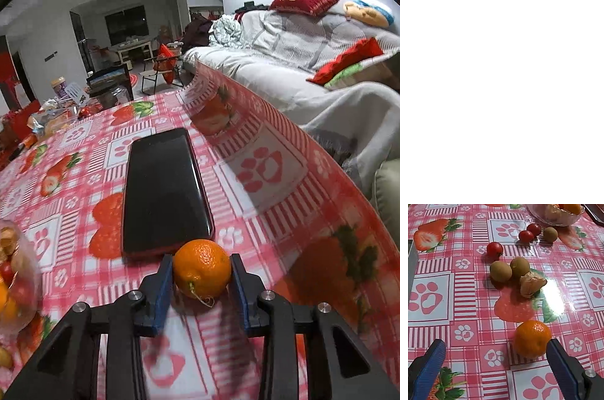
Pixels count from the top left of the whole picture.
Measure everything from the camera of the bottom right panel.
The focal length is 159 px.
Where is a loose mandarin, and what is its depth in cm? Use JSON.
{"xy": [533, 338], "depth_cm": 13.7}
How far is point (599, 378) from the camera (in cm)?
6.4
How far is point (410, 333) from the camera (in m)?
0.156
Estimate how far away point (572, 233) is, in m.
0.270
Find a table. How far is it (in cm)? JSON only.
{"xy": [474, 304], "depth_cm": 17.9}
